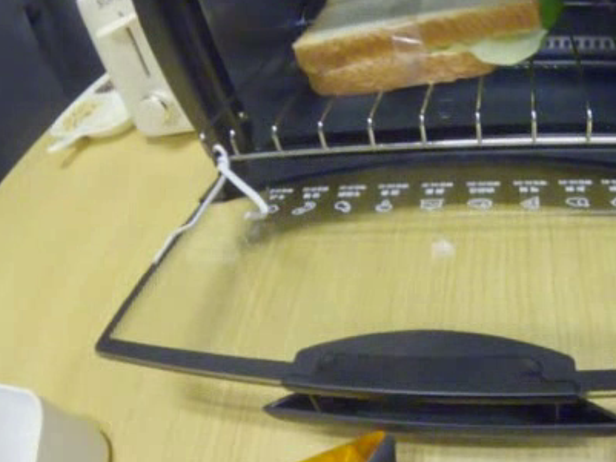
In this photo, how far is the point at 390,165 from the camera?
244 mm

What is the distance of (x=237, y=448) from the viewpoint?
0.586ft

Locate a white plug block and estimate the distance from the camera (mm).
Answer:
[131, 54], 304 mm

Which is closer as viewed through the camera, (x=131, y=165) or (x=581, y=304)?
(x=581, y=304)

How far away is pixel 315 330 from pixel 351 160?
0.100 meters

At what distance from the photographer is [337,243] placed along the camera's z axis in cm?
23.7

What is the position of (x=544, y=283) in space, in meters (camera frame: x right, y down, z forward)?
(0.094, 0.024, 0.181)

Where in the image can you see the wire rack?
(506, 122)

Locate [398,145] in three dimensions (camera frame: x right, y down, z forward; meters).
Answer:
(0.042, -0.048, 0.234)

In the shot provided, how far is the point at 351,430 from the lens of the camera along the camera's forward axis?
6.73 inches

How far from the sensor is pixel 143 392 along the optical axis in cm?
21.5

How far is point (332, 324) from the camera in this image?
0.205m

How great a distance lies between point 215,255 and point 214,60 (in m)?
0.111

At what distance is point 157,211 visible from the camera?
1.030 feet

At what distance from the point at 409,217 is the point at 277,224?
7.1 centimetres

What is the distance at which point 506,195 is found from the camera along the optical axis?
0.221m

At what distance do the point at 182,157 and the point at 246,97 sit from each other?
0.363 feet

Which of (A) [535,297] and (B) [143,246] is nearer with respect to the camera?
(A) [535,297]
